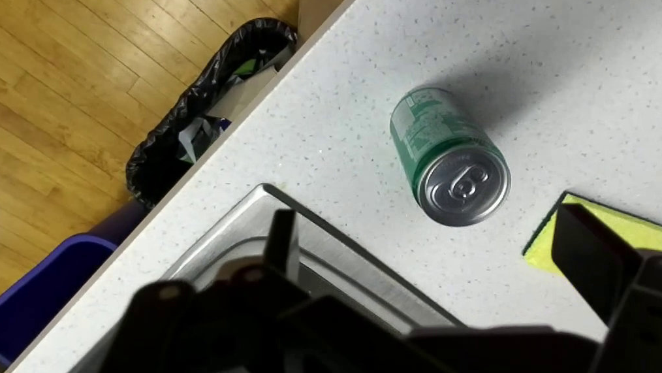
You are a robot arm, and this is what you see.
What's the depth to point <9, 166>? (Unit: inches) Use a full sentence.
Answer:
Along the camera's viewing axis, point <9, 166> is 54.9 inches out.
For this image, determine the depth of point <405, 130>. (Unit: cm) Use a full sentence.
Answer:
Point <405, 130> is at a depth of 31.7 centimeters.
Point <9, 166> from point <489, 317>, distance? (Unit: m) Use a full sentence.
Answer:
The Euclidean distance from point <9, 166> to point <489, 317> measures 1.436 meters.
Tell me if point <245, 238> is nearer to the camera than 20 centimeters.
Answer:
no
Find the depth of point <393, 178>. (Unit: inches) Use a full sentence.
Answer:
From the lens, point <393, 178> is about 15.4 inches away.
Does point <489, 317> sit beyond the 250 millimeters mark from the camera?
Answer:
yes
